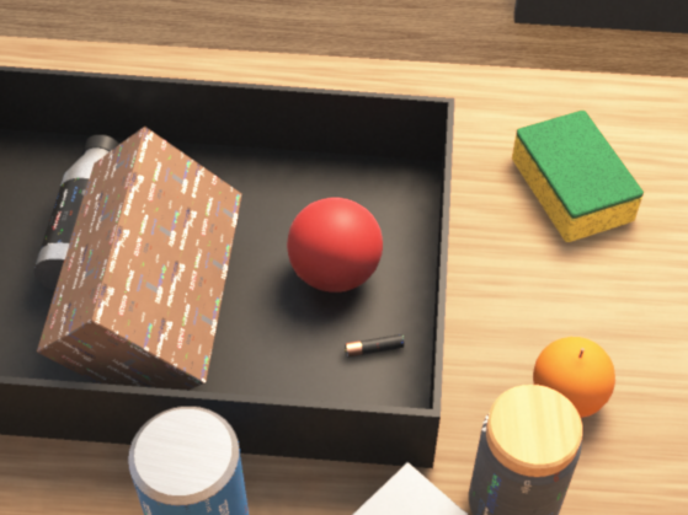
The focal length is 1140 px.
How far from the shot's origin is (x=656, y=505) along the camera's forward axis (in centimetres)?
79.6

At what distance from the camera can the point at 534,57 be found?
2.396 meters

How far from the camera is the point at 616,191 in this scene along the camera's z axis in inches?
36.36

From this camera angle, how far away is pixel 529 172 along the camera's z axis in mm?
964

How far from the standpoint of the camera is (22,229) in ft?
3.088

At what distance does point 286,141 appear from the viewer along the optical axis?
3.243 ft

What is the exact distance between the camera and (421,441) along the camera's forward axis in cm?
78.3

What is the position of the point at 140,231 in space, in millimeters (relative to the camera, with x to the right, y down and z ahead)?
(-144, -18, 811)

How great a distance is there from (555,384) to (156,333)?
0.282 m

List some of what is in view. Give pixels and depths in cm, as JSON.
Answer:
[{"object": "can", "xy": [191, 483], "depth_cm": 67.3}, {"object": "sponge", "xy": [576, 175], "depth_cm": 93.4}, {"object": "box", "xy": [144, 269], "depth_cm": 79.9}]

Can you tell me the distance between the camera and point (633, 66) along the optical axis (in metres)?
2.380

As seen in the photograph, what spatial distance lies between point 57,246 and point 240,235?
0.489 ft

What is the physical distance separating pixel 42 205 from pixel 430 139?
0.330m

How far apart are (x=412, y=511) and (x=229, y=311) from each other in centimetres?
24.0

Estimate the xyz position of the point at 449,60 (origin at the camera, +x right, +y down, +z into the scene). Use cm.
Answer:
(22.3, -41.4, 238.8)
